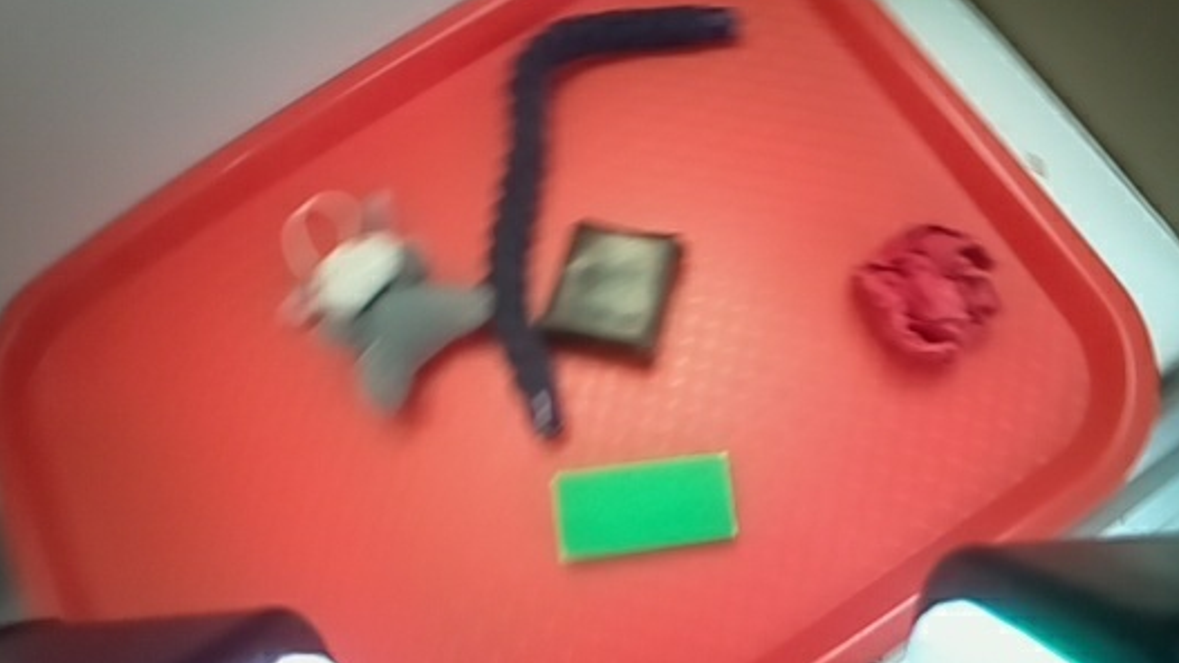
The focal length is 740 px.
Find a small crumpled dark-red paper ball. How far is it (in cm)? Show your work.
Pixel: (931, 292)
Endpoints: (883, 340), (978, 245)
Size in pixels = sqrt((978 - 883)^2 + (340 - 245)^2) = 134 px
True size: about 4.5 cm
Distance = focal length * true size / size in pixels = 740 * 4.5 / 134 = 24.9 cm
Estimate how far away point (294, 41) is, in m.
0.283
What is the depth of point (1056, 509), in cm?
24.8
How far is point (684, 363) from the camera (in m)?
0.279
